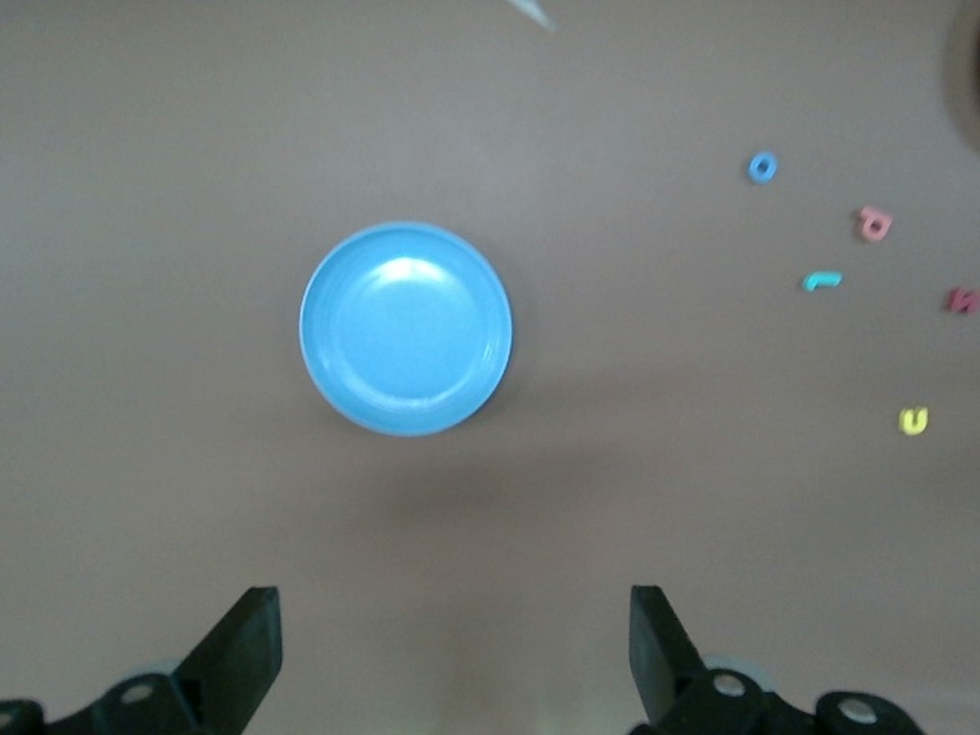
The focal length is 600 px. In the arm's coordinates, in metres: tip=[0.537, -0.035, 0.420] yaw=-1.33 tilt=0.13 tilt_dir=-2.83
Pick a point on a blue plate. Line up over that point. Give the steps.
Blue plate: at (406, 329)
Where the gripper would land: (479, 346)
Gap right in the picture ≈ -0.070 m
Gap up in the picture ≈ 0.017 m
Picture right, in the arm's axes = (cos(yaw), sin(yaw)) = (cos(-1.33), sin(-1.33)) = (0.238, -0.971)
Picture up, in the arm's axes = (-sin(yaw), cos(yaw)) = (0.971, 0.238)
Move = gap right × picture right + gap up × picture up = -0.070 × (0.238, -0.971) + 0.017 × (0.971, 0.238) = (0.000, 0.072) m
Target = tip + move = (0.537, -0.035) + (0.000, 0.072) = (0.537, 0.037) m
Distance to move = √(0.000² + 0.072²) = 0.072 m
Lined up before the move (within 0.02 m)? 0.072 ≥ 0.02, so no
